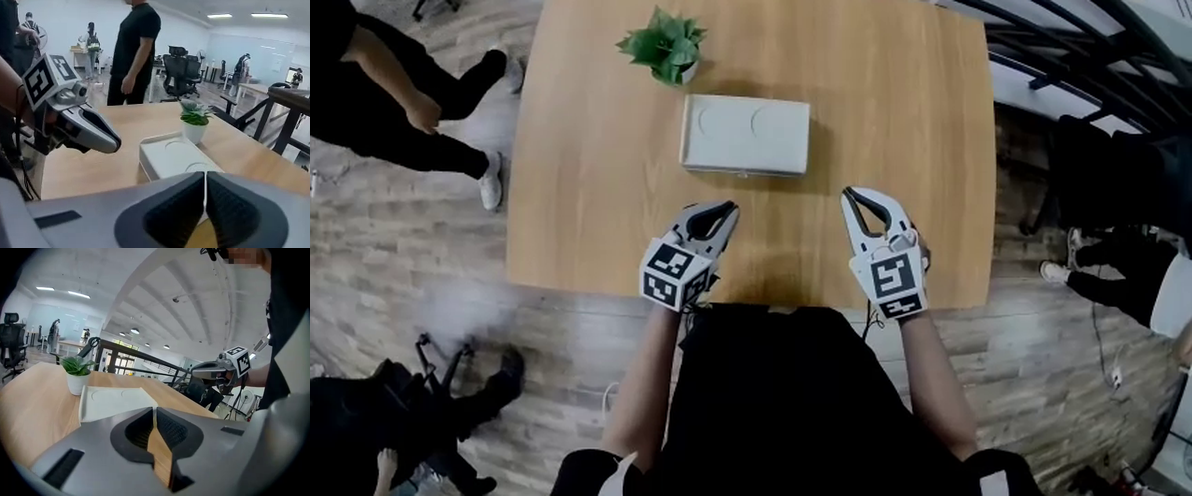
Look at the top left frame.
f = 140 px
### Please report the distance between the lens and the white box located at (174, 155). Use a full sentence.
Seen from the camera, the white box located at (174, 155) lies at a depth of 0.38m.

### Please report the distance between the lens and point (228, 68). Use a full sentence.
Seen from the camera, point (228, 68) lies at a depth of 5.03m.

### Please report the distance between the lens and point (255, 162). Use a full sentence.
Seen from the camera, point (255, 162) lies at a depth of 0.45m.

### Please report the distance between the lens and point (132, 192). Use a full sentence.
Seen from the camera, point (132, 192) lies at a depth of 0.08m.

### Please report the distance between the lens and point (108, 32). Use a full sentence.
Seen from the camera, point (108, 32) lies at a depth of 4.49m.

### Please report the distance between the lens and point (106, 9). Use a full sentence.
Seen from the camera, point (106, 9) lies at a depth of 4.10m.

